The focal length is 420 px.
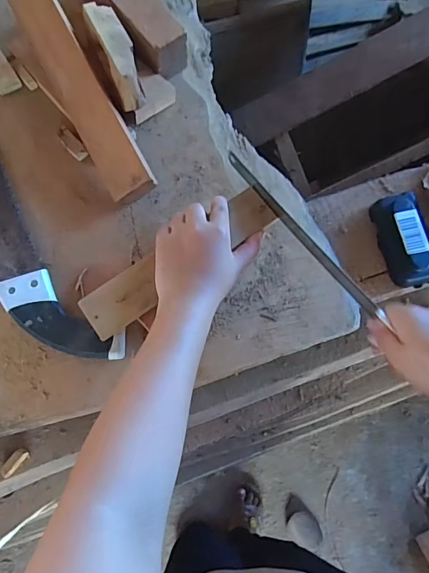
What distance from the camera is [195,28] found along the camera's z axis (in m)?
0.62

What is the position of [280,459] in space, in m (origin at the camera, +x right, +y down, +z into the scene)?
(0.194, 0.510, 1.220)

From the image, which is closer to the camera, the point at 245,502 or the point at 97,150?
the point at 97,150

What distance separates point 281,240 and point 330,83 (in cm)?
30.2

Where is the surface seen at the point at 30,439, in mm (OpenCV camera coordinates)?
(-254, 211, 550)

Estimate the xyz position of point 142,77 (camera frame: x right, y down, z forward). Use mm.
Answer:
(-90, -257, 540)

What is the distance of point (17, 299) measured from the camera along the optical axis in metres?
0.45

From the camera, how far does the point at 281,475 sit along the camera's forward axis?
1.21 metres

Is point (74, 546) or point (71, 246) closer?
point (74, 546)

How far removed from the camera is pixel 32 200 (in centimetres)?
51.5

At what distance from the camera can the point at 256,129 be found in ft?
2.22

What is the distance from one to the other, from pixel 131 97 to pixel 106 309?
258 millimetres

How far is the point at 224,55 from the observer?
0.76m

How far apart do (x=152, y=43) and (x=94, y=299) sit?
31.7 centimetres

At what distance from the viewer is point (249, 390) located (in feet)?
1.85

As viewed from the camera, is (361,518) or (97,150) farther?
(361,518)

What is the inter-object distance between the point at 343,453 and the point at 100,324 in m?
1.07

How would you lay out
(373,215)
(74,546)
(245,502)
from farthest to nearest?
(245,502) > (373,215) > (74,546)

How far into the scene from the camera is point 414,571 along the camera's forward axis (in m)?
1.11

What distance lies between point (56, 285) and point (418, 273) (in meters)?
0.41

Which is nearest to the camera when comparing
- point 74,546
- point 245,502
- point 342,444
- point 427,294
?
point 74,546

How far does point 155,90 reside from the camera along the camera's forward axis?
21.34 inches

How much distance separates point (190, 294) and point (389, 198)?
0.27m
